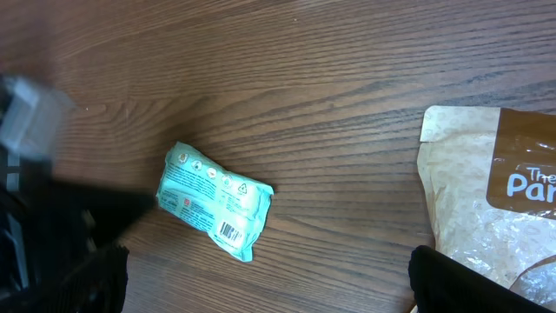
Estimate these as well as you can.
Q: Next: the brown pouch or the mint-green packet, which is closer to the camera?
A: the brown pouch
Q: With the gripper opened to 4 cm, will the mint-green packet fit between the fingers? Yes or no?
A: no
